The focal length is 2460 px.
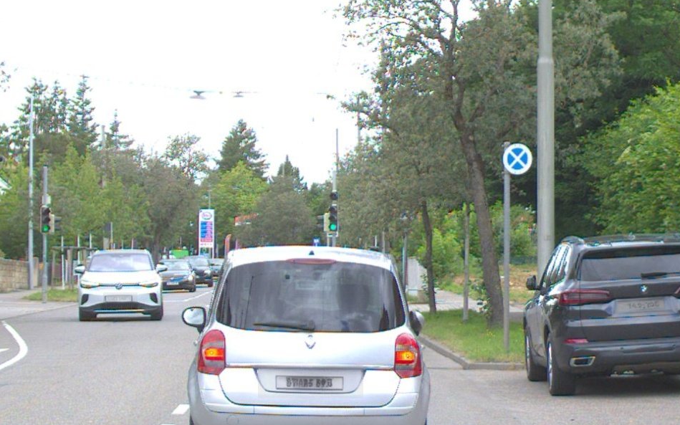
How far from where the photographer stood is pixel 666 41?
51549 millimetres

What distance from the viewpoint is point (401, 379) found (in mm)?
16020

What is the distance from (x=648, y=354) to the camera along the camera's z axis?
2619cm

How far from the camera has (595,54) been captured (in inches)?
1668

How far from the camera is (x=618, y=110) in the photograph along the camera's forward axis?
1917 inches

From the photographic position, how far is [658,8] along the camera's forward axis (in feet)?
149

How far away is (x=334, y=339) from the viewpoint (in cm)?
1601

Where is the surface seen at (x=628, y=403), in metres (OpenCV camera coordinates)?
(2.92, 1.93, 24.80)

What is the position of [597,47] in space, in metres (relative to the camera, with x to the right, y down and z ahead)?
(4.56, -2.90, 43.56)

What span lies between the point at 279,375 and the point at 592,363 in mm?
10837

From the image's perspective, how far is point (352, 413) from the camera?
1592 cm

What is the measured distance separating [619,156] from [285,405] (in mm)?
32702

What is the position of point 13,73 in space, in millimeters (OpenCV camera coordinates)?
(-7112, -3003, 53689)

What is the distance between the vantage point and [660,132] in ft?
135

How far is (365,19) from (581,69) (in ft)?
13.2

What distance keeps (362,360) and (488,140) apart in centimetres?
2639
